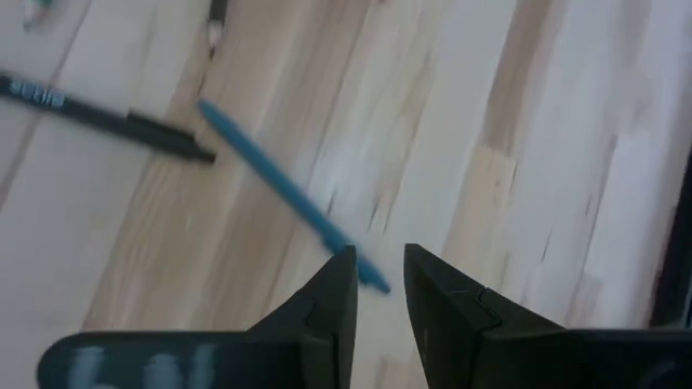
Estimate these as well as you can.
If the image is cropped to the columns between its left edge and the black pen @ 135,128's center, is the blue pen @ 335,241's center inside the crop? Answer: No.
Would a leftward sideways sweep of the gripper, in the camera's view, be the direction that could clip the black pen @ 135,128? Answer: Yes.
